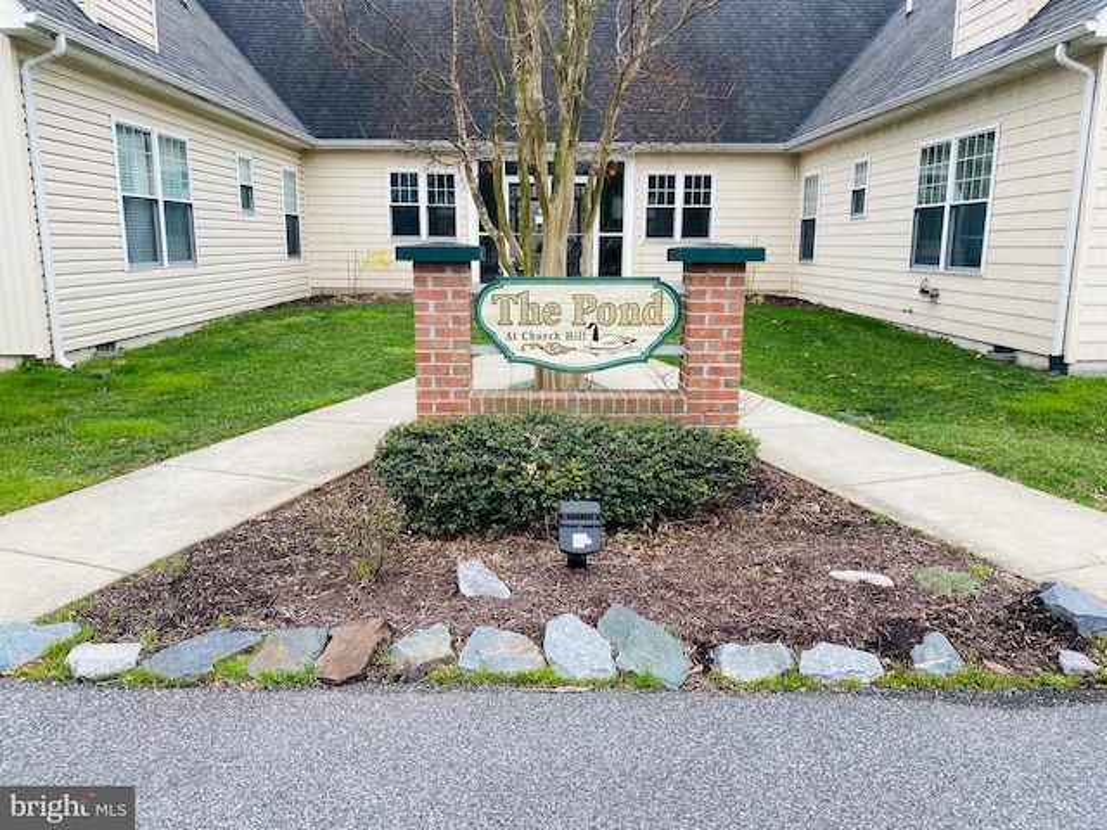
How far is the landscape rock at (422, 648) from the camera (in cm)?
281.5
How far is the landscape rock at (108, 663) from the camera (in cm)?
273.2
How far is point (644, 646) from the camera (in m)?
2.867
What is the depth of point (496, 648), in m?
2.830
